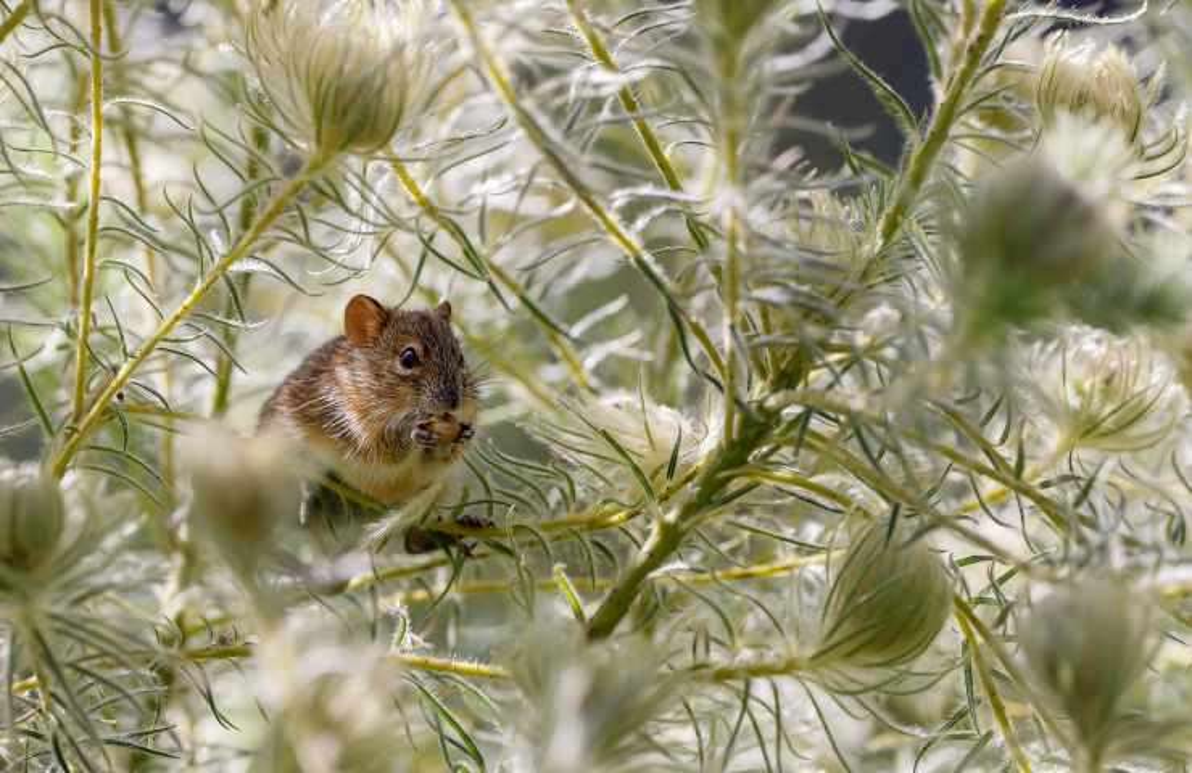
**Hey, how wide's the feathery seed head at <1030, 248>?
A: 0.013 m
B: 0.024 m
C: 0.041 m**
C

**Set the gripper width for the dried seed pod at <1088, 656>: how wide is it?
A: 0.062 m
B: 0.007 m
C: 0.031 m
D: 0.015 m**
C

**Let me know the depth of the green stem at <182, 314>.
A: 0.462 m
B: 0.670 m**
B

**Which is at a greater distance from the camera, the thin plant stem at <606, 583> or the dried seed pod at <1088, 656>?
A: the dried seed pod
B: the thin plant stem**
B

